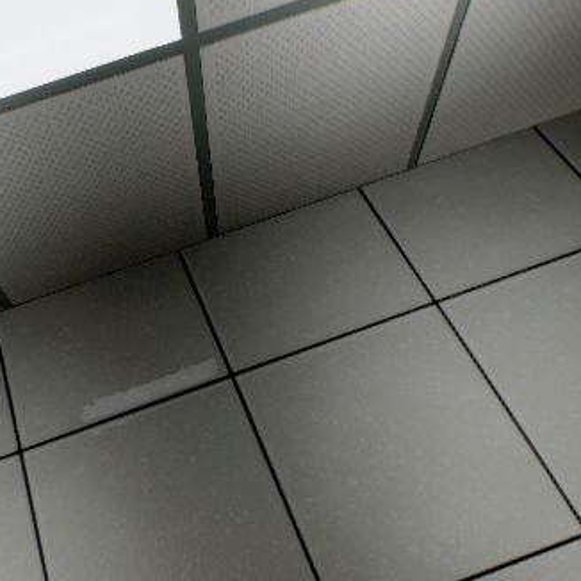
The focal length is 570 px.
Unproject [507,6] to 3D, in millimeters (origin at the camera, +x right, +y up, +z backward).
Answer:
(748, 1015, -2402)

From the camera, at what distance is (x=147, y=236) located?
248cm

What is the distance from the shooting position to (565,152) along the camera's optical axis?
307 cm

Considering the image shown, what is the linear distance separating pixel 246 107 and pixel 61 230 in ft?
2.83

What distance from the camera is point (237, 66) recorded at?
2.03m

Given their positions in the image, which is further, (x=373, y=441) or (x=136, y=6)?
(x=373, y=441)

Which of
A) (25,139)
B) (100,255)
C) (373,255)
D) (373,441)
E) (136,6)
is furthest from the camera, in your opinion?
(373,255)

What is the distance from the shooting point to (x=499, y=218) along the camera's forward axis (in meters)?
2.84

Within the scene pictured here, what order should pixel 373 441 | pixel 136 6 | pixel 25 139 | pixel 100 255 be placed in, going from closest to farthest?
pixel 136 6, pixel 25 139, pixel 373 441, pixel 100 255

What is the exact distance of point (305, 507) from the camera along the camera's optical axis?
207cm

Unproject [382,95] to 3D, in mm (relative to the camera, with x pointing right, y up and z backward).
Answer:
(328, 754, -2466)

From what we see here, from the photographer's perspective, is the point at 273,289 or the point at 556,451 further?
the point at 273,289

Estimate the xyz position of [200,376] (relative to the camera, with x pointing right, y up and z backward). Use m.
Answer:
(-0.39, -0.37, -2.33)

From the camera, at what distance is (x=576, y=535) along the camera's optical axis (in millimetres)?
2090

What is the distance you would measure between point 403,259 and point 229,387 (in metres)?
0.98

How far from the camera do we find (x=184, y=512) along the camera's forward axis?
2.02 meters

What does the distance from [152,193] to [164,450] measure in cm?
103

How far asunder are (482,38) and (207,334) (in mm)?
1552

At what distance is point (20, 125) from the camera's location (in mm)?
1792

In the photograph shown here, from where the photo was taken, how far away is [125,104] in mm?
1925

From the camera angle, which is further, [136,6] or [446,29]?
[446,29]

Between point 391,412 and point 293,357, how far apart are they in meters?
0.44

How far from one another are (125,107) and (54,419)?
4.07ft
